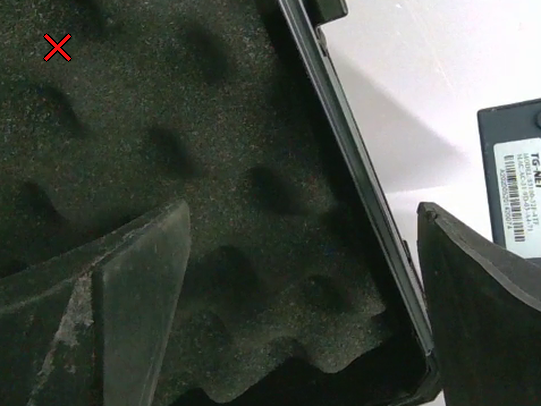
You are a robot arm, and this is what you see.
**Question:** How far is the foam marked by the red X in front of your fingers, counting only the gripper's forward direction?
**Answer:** Approximately 2.9 cm

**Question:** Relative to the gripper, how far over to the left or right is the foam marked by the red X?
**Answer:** 6.9 cm left

